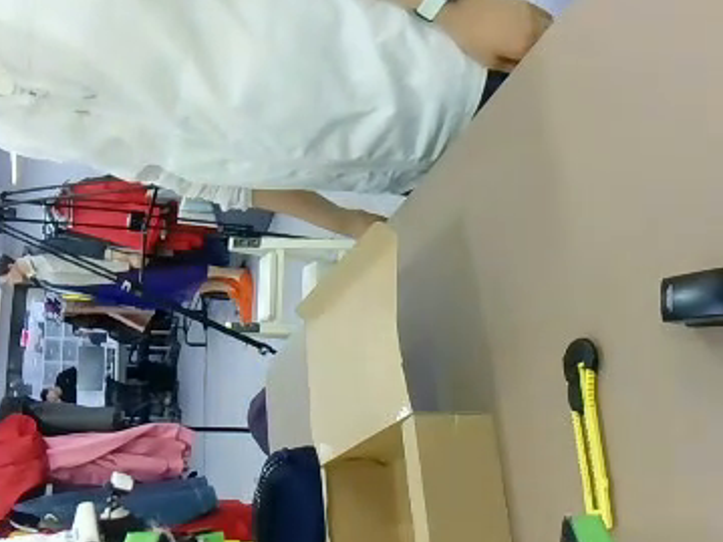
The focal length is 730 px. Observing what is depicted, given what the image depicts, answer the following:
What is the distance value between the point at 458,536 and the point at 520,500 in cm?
6.4

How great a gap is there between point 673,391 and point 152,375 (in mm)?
6558

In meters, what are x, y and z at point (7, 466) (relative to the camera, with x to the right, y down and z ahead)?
(-1.113, 0.596, 2.043)

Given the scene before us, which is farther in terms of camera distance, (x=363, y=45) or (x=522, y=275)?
(x=363, y=45)

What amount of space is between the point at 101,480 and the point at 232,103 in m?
1.791

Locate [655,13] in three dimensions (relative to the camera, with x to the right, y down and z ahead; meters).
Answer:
(0.217, -0.195, 0.491)

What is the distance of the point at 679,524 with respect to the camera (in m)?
0.439

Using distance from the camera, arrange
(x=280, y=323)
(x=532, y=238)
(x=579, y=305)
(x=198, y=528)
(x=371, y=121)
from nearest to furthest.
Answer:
(x=579, y=305)
(x=532, y=238)
(x=371, y=121)
(x=198, y=528)
(x=280, y=323)

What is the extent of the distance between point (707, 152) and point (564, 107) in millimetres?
168

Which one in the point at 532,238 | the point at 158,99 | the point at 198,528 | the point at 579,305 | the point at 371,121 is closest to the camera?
the point at 579,305

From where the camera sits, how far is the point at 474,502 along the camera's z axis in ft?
2.008

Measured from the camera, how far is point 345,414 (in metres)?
0.764

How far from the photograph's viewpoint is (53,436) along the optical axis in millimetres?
2214

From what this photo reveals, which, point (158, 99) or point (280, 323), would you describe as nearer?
point (158, 99)

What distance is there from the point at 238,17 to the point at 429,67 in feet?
0.706

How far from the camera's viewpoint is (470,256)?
0.716 m

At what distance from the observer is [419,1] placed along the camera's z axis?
717 mm

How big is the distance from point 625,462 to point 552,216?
21.4 centimetres

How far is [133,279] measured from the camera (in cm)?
448.6

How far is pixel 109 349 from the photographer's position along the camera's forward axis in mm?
6491

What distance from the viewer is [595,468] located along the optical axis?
513 millimetres

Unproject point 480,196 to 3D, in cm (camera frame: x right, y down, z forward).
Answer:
(11.6, -7.4, 70.9)
